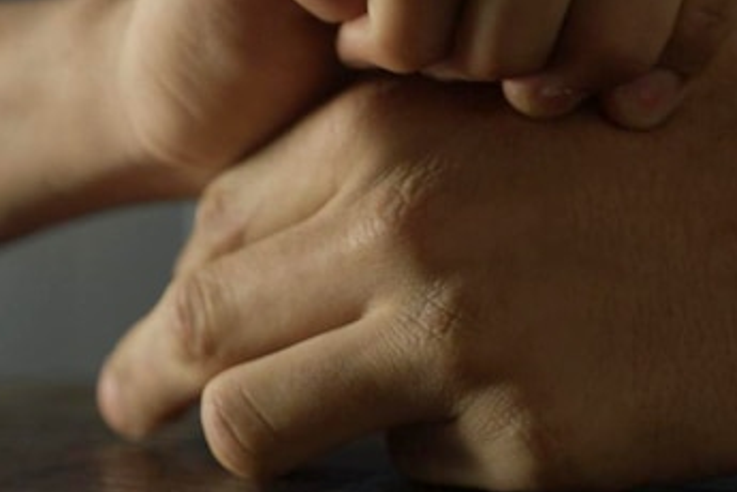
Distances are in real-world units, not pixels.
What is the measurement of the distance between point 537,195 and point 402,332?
0.04 metres

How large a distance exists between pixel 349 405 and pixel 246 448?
26 millimetres

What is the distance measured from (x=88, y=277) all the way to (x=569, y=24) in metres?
0.72

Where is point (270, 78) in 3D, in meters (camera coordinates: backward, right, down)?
(-0.49, -0.02, -0.04)

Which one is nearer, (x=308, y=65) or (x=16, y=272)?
(x=308, y=65)

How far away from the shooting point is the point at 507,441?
45cm

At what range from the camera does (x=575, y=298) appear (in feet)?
1.51

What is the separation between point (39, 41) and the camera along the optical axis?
1.94ft

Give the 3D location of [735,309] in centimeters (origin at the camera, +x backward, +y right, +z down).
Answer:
(-46, 8, 1)

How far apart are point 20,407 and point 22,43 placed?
0.11 meters

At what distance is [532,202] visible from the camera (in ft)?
1.53

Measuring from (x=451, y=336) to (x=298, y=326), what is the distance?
4 cm

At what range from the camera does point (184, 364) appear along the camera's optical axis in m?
0.50

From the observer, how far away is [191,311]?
0.50 metres

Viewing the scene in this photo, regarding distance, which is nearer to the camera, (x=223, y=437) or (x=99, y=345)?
(x=223, y=437)

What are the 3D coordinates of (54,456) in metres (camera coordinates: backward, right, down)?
(-0.52, -0.08, 0.05)

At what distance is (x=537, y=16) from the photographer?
1.46ft

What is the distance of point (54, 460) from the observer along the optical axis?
1.67 feet

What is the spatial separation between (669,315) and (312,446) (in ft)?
0.27

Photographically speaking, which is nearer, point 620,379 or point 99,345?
point 620,379

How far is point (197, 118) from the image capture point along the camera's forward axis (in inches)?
20.1
